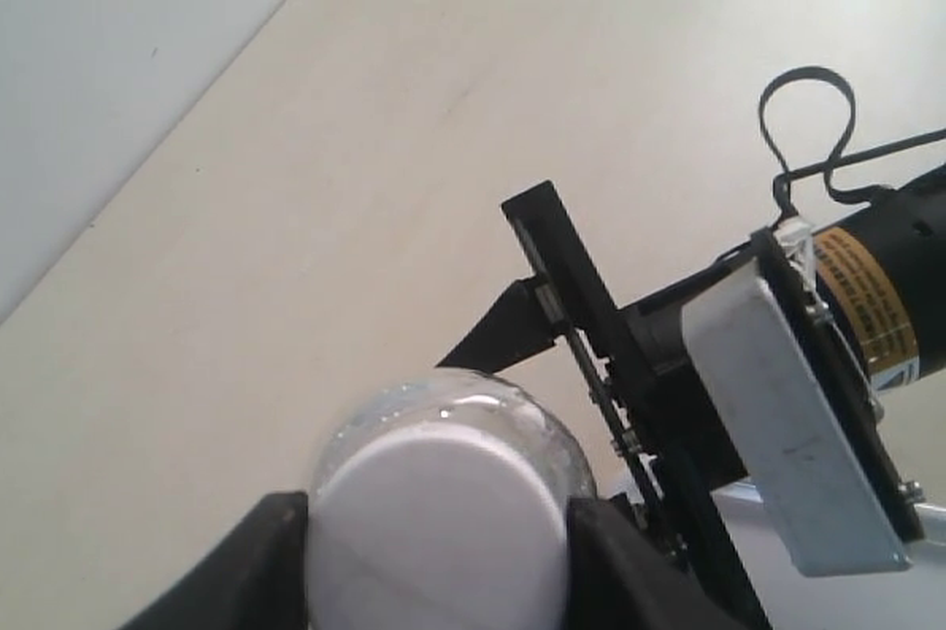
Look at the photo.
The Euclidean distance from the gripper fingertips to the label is 17 cm.
